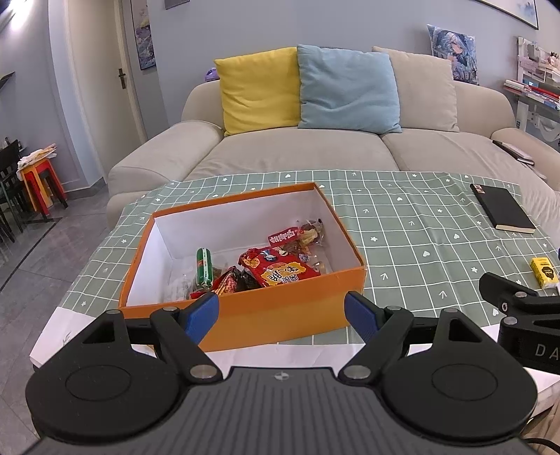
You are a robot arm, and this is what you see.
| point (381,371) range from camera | 62 mm |
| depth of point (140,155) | 859 mm |
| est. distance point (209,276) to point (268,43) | 1353 mm |
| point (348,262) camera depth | 327 mm |
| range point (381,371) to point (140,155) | 1034 mm |
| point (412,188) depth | 625 mm |
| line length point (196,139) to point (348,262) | 958 mm |
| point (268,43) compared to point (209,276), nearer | point (209,276) |
